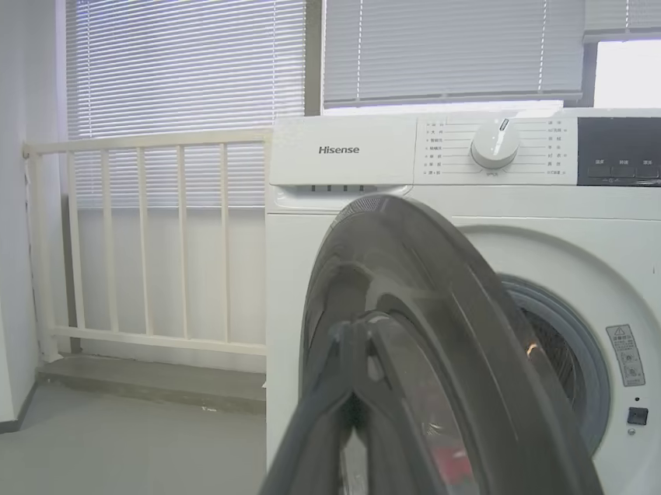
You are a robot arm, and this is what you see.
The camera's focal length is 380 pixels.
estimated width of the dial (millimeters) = 57
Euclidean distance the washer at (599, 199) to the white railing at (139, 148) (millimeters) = 1602
